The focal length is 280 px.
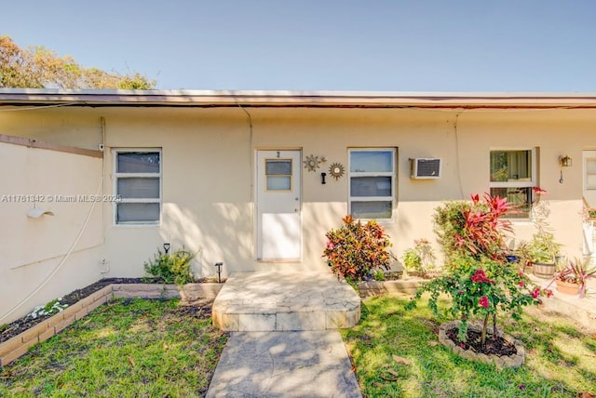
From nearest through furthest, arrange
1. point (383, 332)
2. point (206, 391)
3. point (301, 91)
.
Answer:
point (206, 391) → point (383, 332) → point (301, 91)

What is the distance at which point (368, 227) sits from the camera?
439 cm

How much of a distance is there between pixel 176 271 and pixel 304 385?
3.01m

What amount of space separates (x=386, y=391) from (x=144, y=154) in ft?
16.3

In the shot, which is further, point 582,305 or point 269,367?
point 582,305

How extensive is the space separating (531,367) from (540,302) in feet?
2.09

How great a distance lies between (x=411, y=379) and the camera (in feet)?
7.85

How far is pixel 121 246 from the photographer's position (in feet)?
15.8

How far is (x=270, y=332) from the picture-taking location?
330 cm

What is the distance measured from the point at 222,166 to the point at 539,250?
5.71 meters

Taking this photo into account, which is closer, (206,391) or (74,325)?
(206,391)

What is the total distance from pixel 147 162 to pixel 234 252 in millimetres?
2222

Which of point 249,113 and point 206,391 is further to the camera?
point 249,113

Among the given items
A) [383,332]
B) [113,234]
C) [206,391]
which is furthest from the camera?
[113,234]

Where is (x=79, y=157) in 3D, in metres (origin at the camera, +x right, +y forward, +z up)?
(-3.36, 4.27, 0.64)

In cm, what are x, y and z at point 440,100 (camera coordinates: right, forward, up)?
(209, 408, 145)

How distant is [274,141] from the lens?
4871mm

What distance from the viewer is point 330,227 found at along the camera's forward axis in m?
4.97

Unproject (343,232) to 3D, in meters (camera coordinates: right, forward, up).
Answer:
(0.71, 4.35, -0.53)

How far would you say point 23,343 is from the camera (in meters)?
2.86

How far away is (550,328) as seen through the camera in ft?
10.9

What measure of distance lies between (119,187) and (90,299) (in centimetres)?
194

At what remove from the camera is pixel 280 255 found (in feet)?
16.6
